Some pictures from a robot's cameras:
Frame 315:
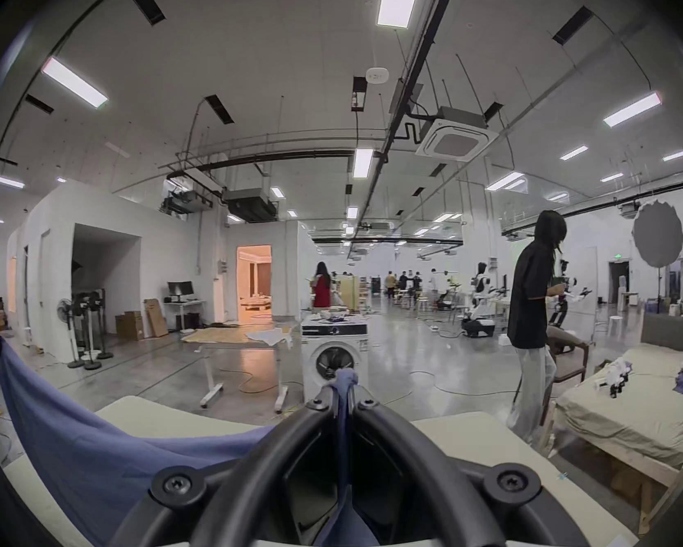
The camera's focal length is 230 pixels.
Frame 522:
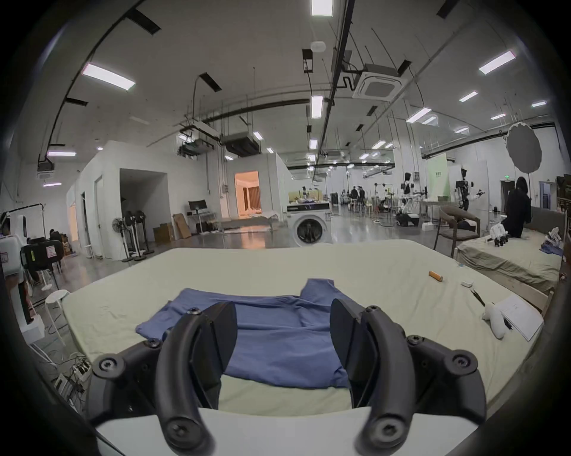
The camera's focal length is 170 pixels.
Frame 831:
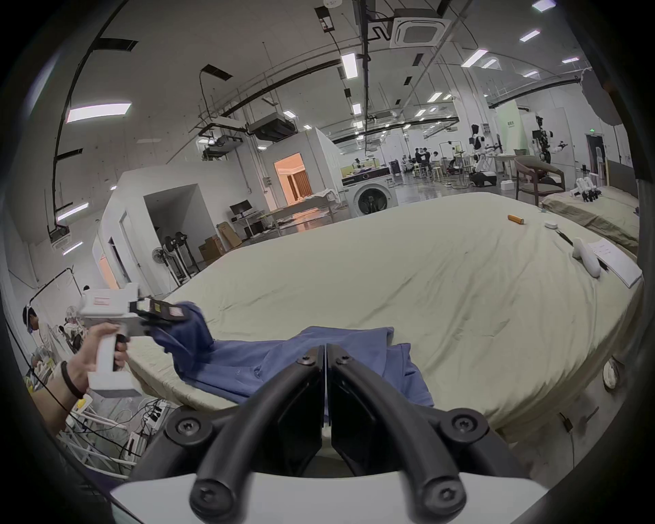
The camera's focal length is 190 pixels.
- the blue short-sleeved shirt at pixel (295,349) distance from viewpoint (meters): 0.31
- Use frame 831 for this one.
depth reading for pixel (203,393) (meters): 0.28
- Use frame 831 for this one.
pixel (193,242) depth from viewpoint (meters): 5.52
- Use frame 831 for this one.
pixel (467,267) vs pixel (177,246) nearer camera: pixel (467,267)
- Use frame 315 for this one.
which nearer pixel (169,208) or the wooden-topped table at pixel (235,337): wooden-topped table at pixel (235,337)
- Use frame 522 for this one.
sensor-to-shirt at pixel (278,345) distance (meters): 0.34
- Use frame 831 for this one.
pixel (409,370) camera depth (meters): 0.22
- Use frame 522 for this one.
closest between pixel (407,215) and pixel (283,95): pixel (407,215)
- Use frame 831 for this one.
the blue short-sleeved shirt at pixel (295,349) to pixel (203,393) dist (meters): 0.23
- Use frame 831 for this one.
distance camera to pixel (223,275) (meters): 0.94
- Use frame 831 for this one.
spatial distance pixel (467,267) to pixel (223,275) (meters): 1.05
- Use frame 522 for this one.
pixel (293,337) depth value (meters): 0.36
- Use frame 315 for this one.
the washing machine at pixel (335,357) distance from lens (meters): 2.07
